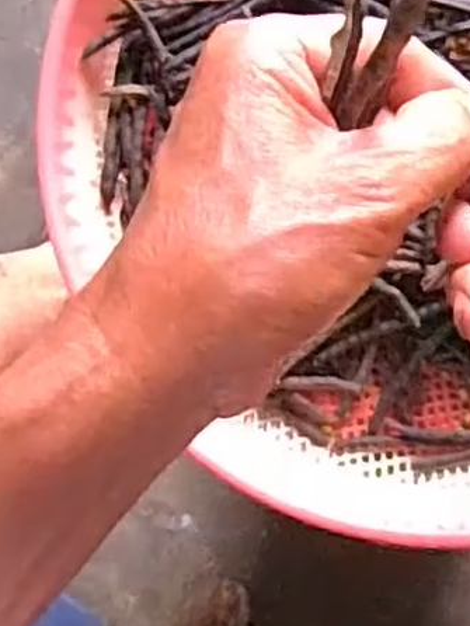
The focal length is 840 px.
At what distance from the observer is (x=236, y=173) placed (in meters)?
0.197

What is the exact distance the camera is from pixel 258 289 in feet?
0.627

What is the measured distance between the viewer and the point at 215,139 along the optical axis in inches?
7.96

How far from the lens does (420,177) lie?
200 mm

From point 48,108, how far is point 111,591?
0.496 meters

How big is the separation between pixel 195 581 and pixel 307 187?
0.594m

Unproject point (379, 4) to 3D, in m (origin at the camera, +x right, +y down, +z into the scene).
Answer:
(0.064, -0.137, 0.356)

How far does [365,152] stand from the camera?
0.656 feet

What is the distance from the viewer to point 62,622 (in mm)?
355

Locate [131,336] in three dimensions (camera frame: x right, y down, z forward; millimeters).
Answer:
(-23, 4, 197)

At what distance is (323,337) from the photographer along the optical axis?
0.395 m

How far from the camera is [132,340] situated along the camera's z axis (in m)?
0.197

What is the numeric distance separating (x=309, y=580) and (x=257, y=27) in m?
0.613

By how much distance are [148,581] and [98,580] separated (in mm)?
40

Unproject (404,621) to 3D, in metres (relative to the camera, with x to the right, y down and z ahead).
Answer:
(0.144, 0.253, 0.721)

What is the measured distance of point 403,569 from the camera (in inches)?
28.48
